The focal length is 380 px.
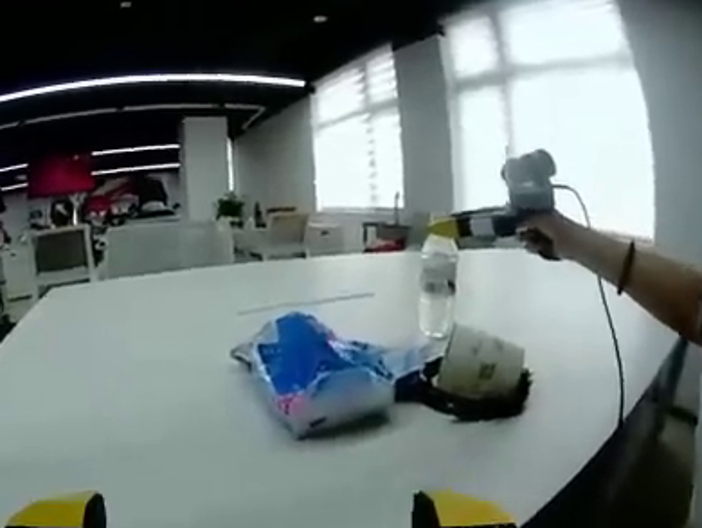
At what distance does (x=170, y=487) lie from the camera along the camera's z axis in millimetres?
209

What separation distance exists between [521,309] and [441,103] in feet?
9.495

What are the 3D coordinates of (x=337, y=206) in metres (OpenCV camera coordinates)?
(-0.156, -0.726, 4.810)

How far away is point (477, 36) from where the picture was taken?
2.675 meters

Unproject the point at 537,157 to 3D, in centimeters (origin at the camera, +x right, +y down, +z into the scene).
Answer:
(23.9, -13.8, 42.9)

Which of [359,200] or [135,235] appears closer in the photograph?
[135,235]

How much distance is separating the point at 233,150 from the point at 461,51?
4.966m

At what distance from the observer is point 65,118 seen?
4.057 m

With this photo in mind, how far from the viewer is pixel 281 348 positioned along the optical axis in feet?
1.166

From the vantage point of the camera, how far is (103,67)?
3.103 m

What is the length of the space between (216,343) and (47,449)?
29.7 cm

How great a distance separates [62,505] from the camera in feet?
0.211

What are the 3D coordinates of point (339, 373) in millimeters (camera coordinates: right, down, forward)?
(-8, 87, 298)

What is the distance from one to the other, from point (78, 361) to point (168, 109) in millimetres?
5892

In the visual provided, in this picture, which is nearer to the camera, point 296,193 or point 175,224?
point 175,224

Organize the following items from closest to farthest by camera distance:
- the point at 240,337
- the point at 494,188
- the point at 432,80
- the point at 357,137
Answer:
the point at 240,337 → the point at 494,188 → the point at 432,80 → the point at 357,137

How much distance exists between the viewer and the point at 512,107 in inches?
101.84

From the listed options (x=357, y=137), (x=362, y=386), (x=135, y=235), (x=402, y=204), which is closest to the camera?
(x=362, y=386)

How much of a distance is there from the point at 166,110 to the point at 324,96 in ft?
8.404

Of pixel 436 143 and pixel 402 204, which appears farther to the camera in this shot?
pixel 402 204

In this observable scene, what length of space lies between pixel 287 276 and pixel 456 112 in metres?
2.697

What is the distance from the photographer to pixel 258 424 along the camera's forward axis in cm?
30.4

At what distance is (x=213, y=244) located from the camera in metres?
1.426
